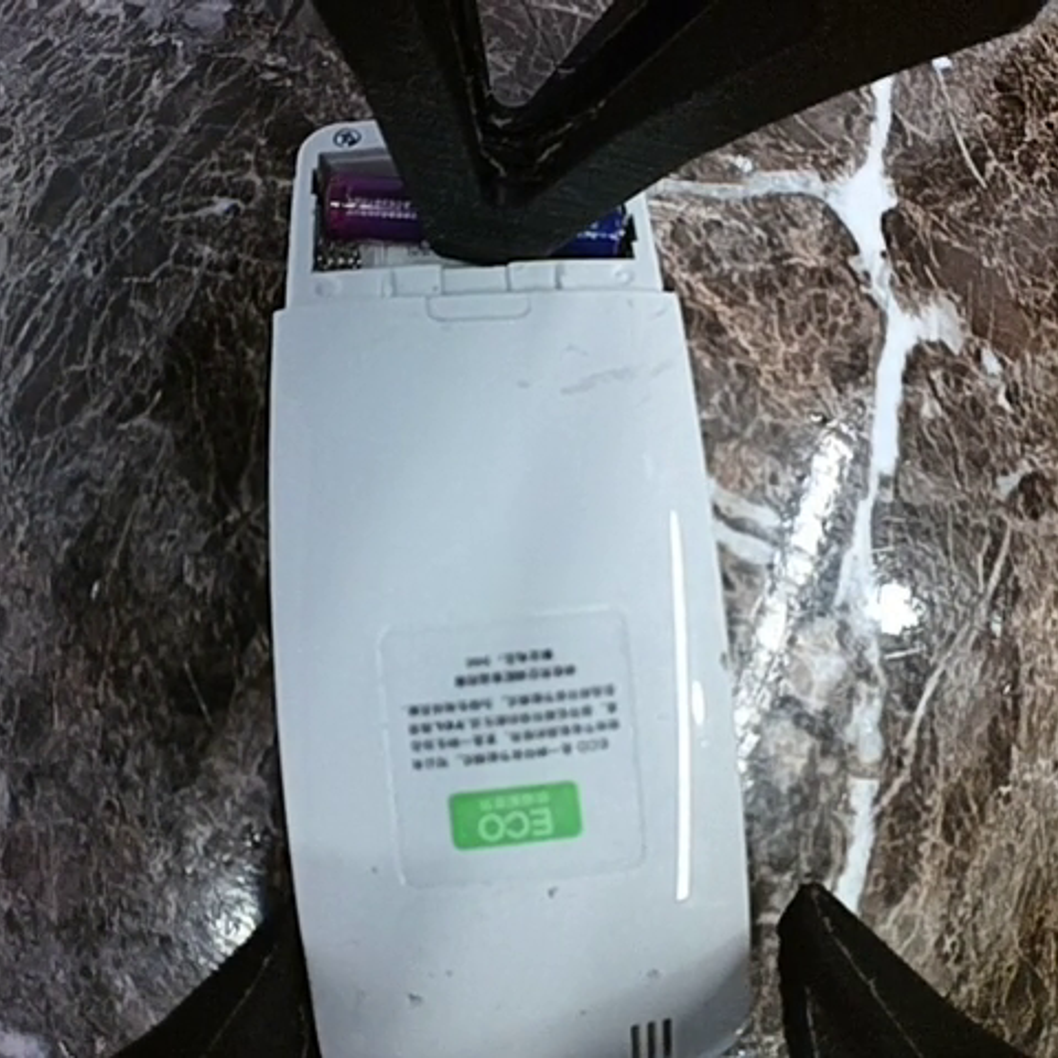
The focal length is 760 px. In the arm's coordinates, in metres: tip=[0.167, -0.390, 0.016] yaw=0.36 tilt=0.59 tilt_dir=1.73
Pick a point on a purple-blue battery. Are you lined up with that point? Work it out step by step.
Purple-blue battery: at (366, 208)
Spot straight below the gripper: (559, 932)
Error right in the image ≈ -0.026 m
Error up in the image ≈ 0.099 m
Image right, in the arm's axes = (cos(yaw), sin(yaw)) = (cos(0.36), sin(0.36)) = (0.936, 0.352)
Image up, in the arm's axes = (-sin(yaw), cos(yaw)) = (-0.352, 0.936)
Move = error right * image right + error up * image up = -0.026 * (0.936, 0.352) + 0.099 * (-0.352, 0.936) = (-0.059, 0.084) m
Target = tip + move = (0.167, -0.390) + (-0.059, 0.084) = (0.108, -0.306) m
Distance to move = sqrt((-0.059)^2 + 0.084^2) = 0.103 m
Lined up (within 0.02 m)? 0.103 >= 0.02, so no
